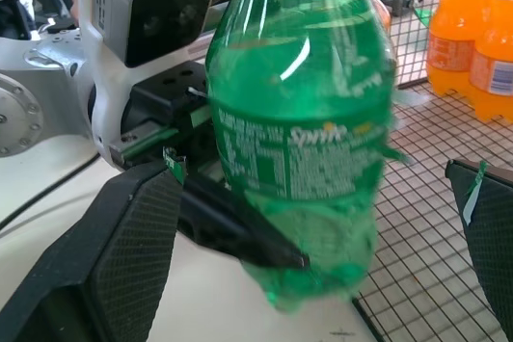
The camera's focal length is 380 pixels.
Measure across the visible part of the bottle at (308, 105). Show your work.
True span ≈ 6.2 cm
Edges: (213, 121), (393, 91)
Span in pixels = √((393 − 213)² + (121 − 91)²) = 182 px
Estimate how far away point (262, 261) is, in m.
0.12
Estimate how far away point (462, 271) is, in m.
0.24
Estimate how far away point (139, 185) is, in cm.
7.6
